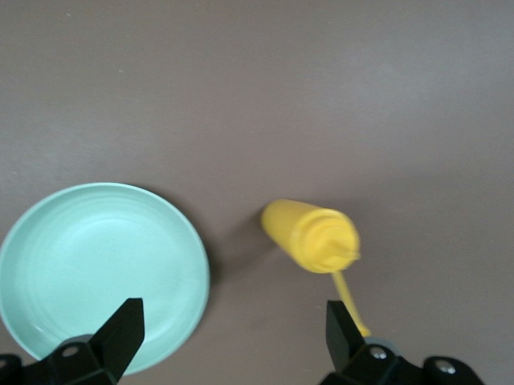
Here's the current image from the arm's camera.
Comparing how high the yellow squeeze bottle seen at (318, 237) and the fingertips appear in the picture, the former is higher.
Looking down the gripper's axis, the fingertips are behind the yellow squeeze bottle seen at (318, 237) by 2.0 inches.
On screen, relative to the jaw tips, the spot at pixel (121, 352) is lower.
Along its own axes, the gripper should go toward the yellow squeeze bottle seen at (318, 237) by 2.0 inches right and 1.0 inches up.
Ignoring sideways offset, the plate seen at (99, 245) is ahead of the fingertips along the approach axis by 6.3 inches.
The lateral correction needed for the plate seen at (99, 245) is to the left.
